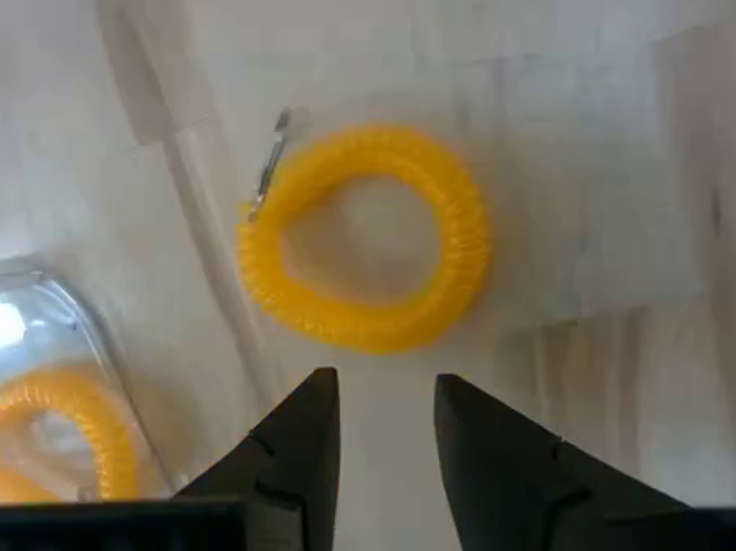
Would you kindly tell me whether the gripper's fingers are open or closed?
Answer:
Open
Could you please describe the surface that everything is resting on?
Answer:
It is a light-coloured wooden surface with visible planks and some darker grain.
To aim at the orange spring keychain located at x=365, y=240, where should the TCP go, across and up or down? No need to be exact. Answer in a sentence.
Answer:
To center the orange spring keychain located at x=365, y=240 on the tool axis, the gripper moves 1 cm left and 3 cm up.
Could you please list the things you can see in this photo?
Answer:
Two yellow-orange coils, a clear container, black gripper fingers
